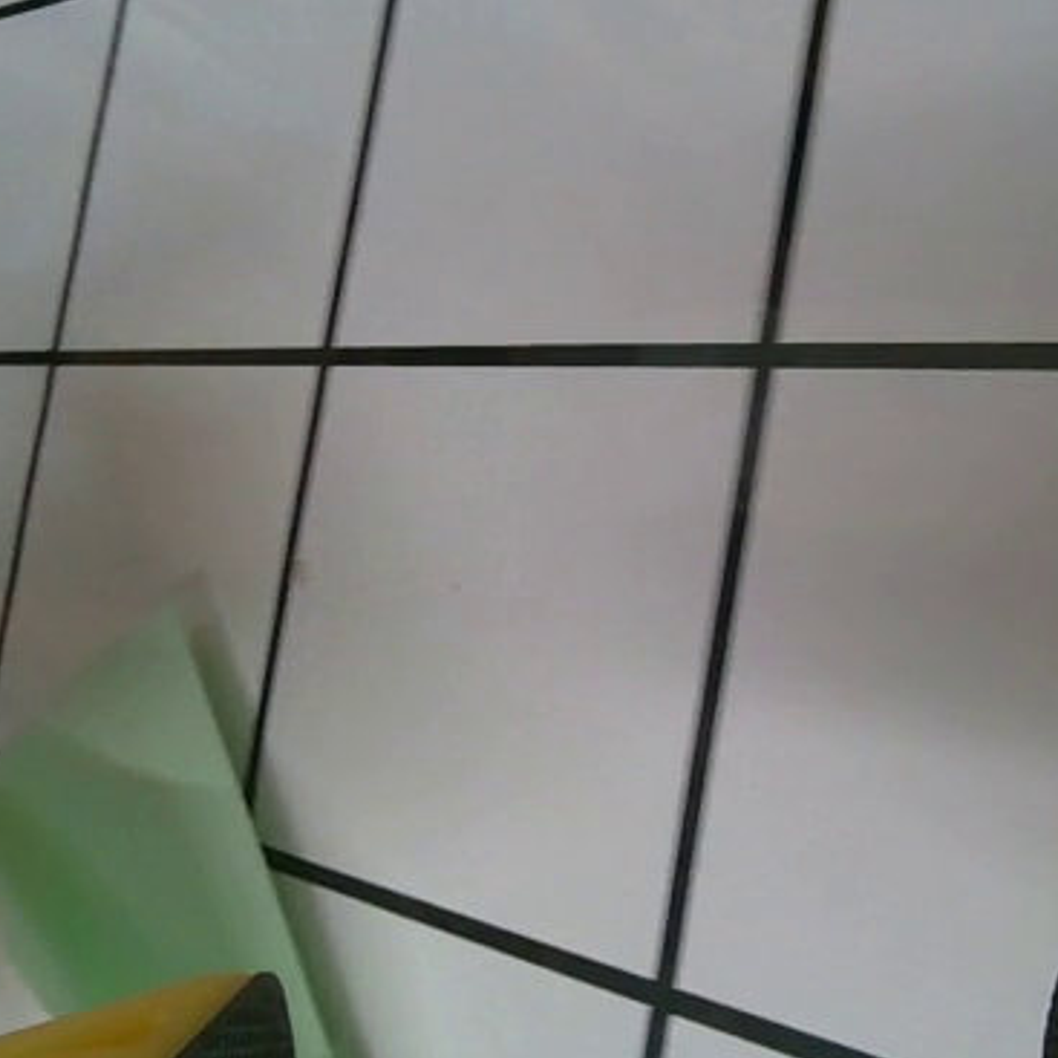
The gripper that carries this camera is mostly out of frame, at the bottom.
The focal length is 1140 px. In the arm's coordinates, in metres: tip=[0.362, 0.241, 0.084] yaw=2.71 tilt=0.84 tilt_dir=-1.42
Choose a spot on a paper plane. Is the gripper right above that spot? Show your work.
Paper plane: pixel (157, 799)
Going straight down, the gripper lands at: (944, 953)
Gap right in the image: about -0.168 m
Gap up in the image: about 0.026 m
Image right, in the arm's axes = (cos(yaw), sin(yaw)) = (cos(2.71), sin(2.71)) = (-0.908, 0.418)
Image up, in the arm's axes = (-sin(yaw), cos(yaw)) = (-0.418, -0.908)
Move = gap right * image right + gap up * image up = -0.168 * (-0.908, 0.418) + 0.026 * (-0.418, -0.908) = (0.142, -0.094) m
New position = tip + move = (0.362, 0.241) + (0.142, -0.094) = (0.504, 0.147) m
Length of the move = sqrt(0.142^2 + (-0.094)^2) = 0.170 m
Lined up (within 0.02 m)? 0.170 >= 0.02, so no
